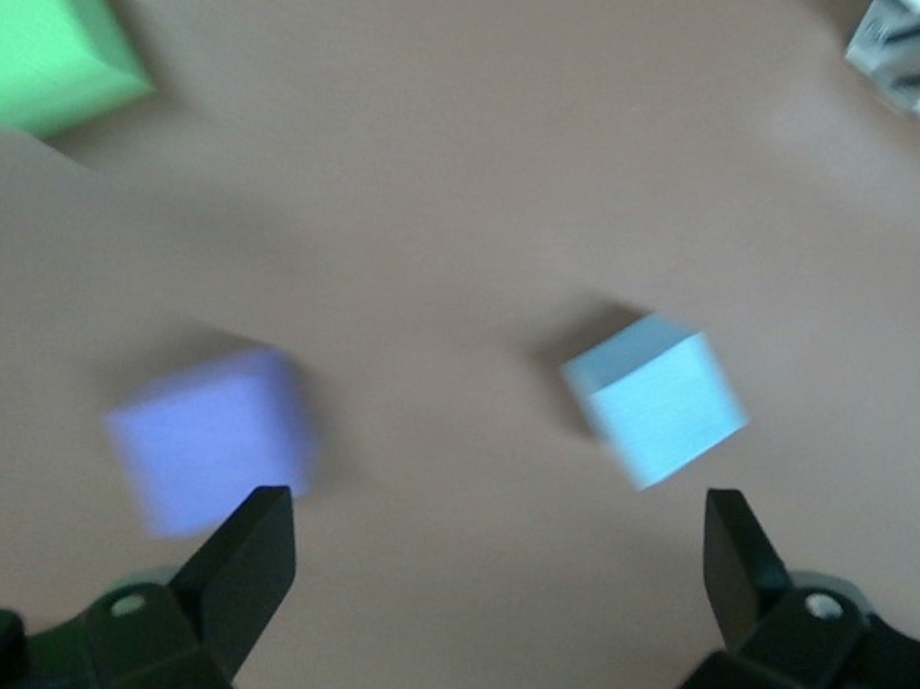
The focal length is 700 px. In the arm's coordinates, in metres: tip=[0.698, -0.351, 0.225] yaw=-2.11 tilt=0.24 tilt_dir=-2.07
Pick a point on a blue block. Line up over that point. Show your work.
Blue block: at (651, 389)
Where the gripper would land: (426, 346)
Error right in the picture ≈ 0.109 m
Error up in the picture ≈ -0.018 m
Picture right, in the arm's axes = (cos(yaw), sin(yaw)) = (cos(-2.11), sin(-2.11)) = (-0.513, -0.858)
Picture up, in the arm's axes = (-sin(yaw), cos(yaw)) = (0.858, -0.513)
Move = error right · picture right + error up · picture up = 0.109 · (-0.513, -0.858) + (-0.018) · (0.858, -0.513) = (-0.071, -0.084) m
Target = tip + move = (0.698, -0.351) + (-0.071, -0.084) = (0.627, -0.435) m
Distance to move = √((-0.071)² + (-0.084)²) = 0.110 m
Already lined up (within 0.02 m)? 0.110 ≥ 0.02, so no
